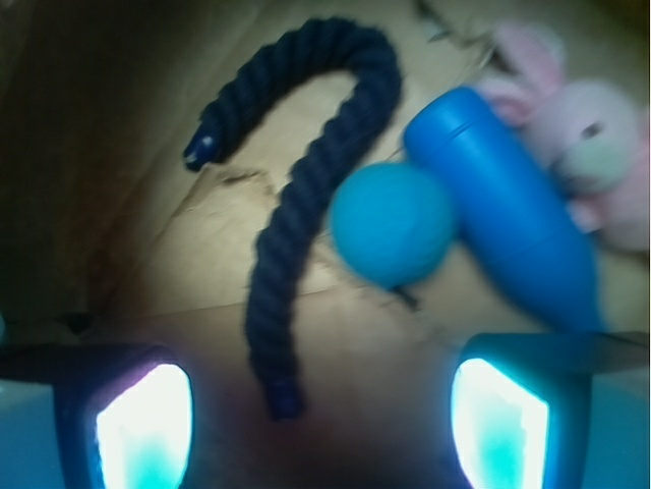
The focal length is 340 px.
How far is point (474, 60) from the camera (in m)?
0.13
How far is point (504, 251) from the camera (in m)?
0.11
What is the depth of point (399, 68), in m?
0.13
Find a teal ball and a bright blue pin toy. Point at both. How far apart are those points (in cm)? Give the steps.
Teal ball: at (392, 225), depth ≈ 10.0 cm
Bright blue pin toy: at (519, 234), depth ≈ 10.3 cm
Difference across the image ≈ 4.2 cm
Depth difference = 10.3 - 10.0 = 0.3 cm
Straight-line distance = √(difference across the image² + depth difference²) = √(4.2² + 0.3²) = 4.2 cm
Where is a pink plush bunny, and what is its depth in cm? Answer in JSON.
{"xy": [590, 153], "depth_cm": 9.9}
